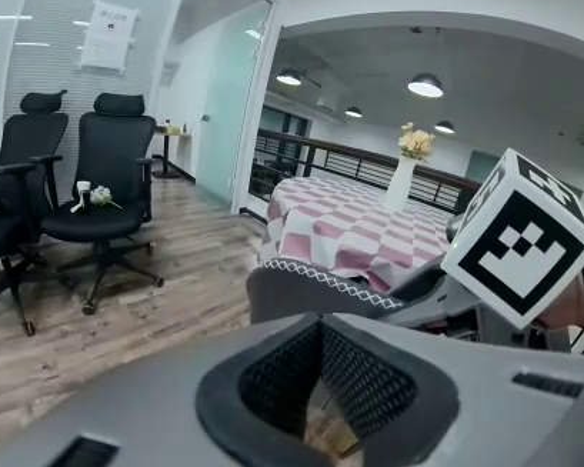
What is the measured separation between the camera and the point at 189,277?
1.365 m

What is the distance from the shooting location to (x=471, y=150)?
4412 millimetres

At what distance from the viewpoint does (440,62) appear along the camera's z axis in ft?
9.792

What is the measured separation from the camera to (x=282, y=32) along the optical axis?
1.802 meters

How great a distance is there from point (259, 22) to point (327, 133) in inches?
213.99

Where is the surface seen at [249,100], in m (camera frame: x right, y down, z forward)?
(-0.466, -1.341, 1.954)

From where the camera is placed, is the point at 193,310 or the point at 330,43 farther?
the point at 330,43

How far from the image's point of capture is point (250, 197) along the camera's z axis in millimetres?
2696

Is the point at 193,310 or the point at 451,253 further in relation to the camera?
the point at 193,310

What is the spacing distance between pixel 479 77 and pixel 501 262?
575.1cm

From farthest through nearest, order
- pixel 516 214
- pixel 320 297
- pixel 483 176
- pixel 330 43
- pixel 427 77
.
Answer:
pixel 483 176 → pixel 330 43 → pixel 427 77 → pixel 320 297 → pixel 516 214

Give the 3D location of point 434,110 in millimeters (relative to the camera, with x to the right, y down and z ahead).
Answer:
(3885, -3360, 4556)

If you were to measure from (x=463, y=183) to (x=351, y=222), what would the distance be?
42.40 inches

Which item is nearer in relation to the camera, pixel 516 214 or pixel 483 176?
pixel 516 214

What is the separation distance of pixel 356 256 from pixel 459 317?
35.8 centimetres

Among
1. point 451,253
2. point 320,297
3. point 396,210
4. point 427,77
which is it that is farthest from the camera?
point 427,77

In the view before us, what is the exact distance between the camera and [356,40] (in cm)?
335.9

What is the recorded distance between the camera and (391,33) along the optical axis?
108.52 inches

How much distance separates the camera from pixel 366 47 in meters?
3.492

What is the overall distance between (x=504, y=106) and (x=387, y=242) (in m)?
6.515

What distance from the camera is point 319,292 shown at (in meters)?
0.227

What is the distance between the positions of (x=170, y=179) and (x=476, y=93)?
22.354 ft

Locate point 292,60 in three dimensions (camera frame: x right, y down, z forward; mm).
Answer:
(-103, -4160, 4269)
